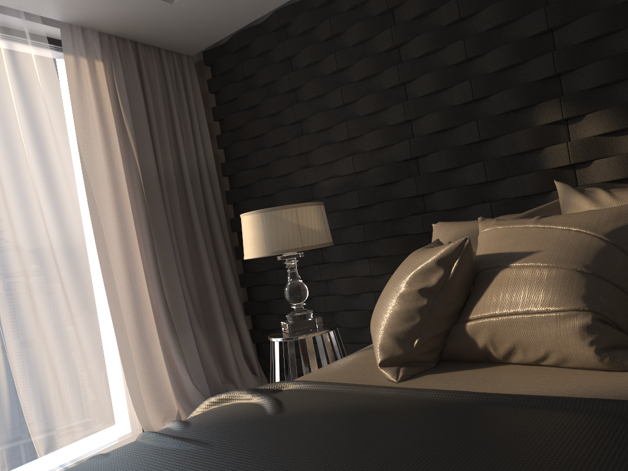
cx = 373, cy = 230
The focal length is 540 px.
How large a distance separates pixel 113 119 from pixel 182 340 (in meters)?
1.41

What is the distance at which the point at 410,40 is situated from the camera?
280cm

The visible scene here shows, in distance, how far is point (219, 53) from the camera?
3754mm

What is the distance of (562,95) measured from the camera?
2380mm

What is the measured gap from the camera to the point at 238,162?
375 centimetres

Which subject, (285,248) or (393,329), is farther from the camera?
(285,248)

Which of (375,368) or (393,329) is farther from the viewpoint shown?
(375,368)

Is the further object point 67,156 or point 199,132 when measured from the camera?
point 199,132

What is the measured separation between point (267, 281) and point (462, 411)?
269 centimetres

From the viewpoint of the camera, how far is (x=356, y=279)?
10.4ft

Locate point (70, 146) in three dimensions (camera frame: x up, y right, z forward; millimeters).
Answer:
(470, -1709, 3042)

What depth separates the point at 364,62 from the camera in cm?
296

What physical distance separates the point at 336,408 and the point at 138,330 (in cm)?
227

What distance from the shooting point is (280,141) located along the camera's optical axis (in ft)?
11.2

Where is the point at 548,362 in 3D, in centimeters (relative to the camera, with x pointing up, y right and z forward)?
(-35, 46, 142)

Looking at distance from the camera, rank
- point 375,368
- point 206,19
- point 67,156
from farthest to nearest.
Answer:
point 206,19 → point 67,156 → point 375,368

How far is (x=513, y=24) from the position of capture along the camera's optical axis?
2.47m

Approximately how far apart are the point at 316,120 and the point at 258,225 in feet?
2.98

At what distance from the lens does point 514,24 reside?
2.47 meters

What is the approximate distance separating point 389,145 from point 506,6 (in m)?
0.91

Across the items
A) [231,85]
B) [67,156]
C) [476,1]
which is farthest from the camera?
[231,85]

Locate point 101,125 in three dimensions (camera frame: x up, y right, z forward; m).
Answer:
(0.62, -1.61, 3.20)

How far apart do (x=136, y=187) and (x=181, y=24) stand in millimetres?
1046
